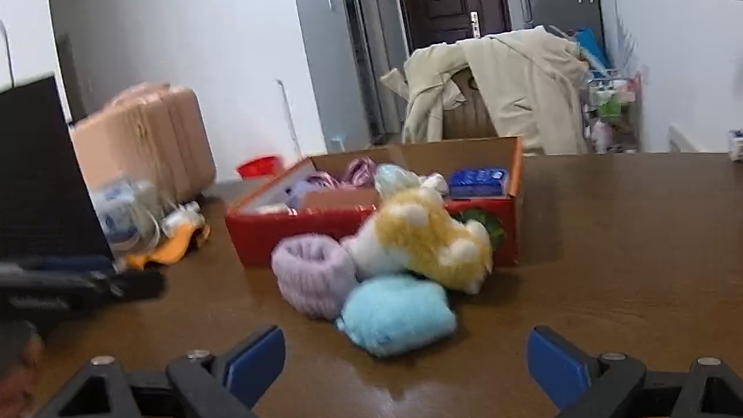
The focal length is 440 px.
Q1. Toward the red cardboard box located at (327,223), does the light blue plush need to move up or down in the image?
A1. up

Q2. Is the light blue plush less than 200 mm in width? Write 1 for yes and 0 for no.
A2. 1

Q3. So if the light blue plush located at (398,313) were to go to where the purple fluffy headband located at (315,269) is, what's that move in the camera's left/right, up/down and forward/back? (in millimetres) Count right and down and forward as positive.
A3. [-72, -28, 48]

